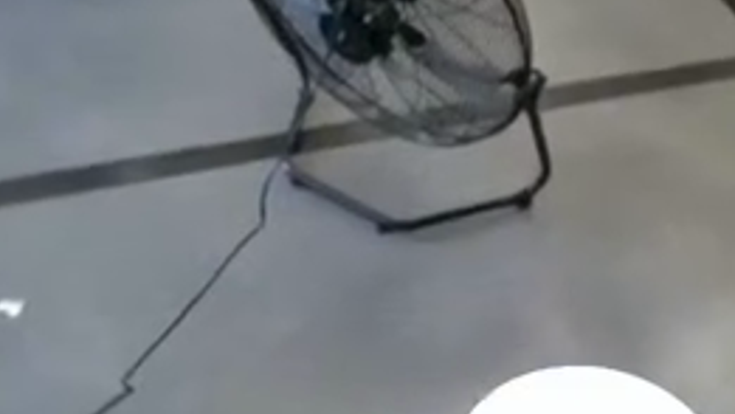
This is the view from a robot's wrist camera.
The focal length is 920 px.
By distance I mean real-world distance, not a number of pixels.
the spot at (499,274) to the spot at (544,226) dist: 0.15 metres
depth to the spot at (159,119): 1.88 metres
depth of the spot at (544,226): 1.59 metres
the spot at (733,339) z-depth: 1.36 metres
